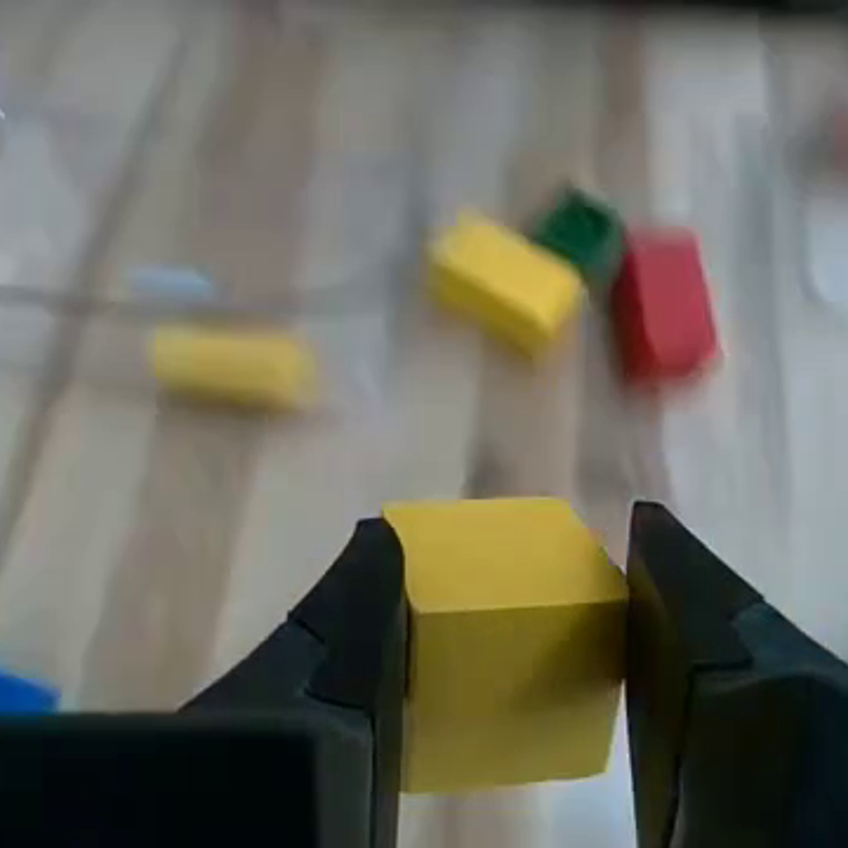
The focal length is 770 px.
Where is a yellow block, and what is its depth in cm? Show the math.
Location: (505, 634)
Opposite edges: (501, 500), (522, 782)
Span in the image = √((522 - 501)² + (782 - 500)²) = 283 px
True span ≈ 3.7 cm
Depth = focal length · true span / span in the image = 770 · 3.7 / 283 = 10.1 cm
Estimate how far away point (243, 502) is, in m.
0.312
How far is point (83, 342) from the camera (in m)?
0.347
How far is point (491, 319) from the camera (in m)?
0.334
